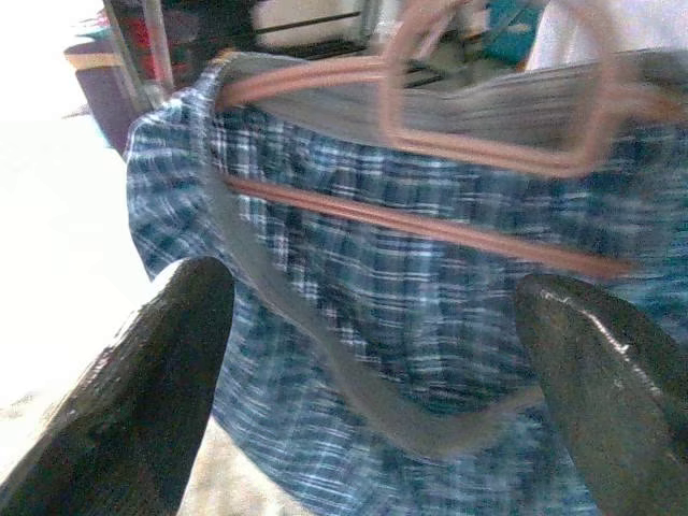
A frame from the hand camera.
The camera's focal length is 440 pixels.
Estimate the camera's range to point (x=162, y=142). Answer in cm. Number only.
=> 21
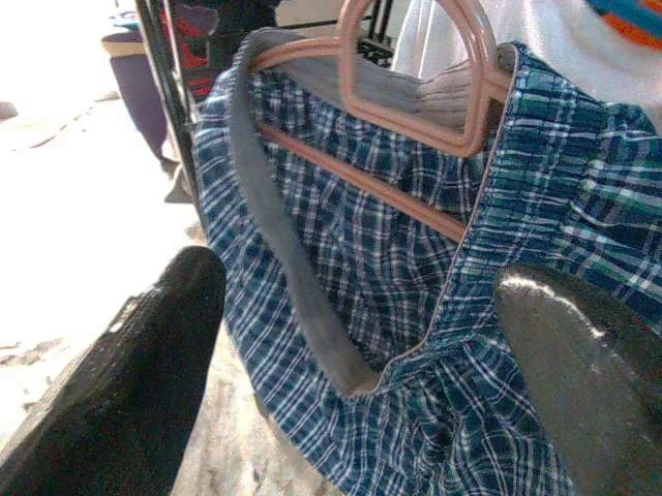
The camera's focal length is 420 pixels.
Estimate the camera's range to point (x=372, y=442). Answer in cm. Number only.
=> 29
